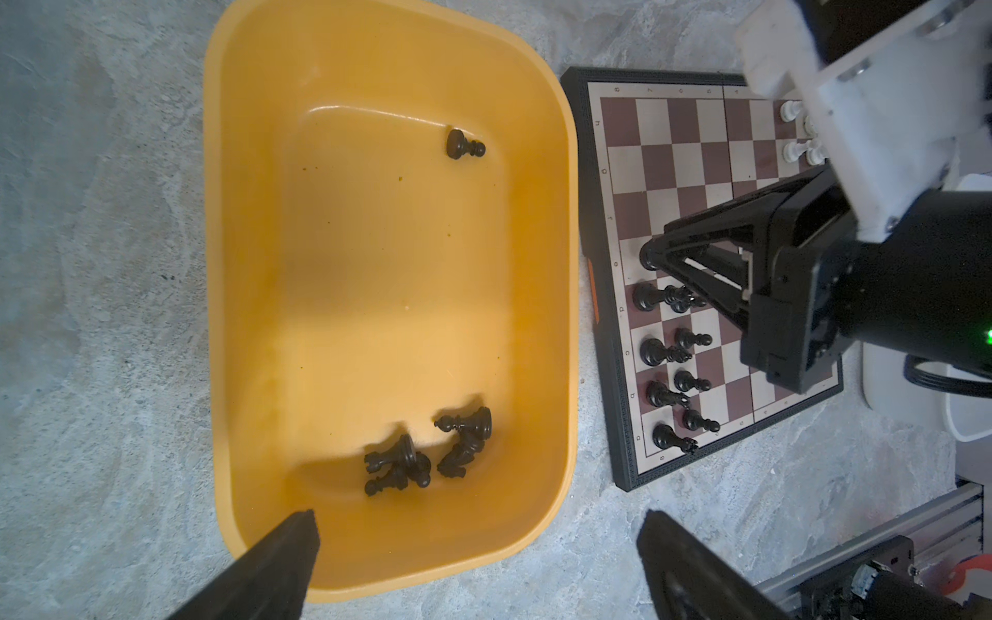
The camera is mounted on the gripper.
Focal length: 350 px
<question>in camera coordinates (x right, y up, z forward), what is the position of the black pawn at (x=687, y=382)? use inches.</question>
<answer>(6.4, -1.5, 10.6)</answer>
<question>xyz of the orange strip relative to the camera, in inches, axes x right, y up, z forward.</question>
<answer>(3.5, 0.8, 10.3)</answer>
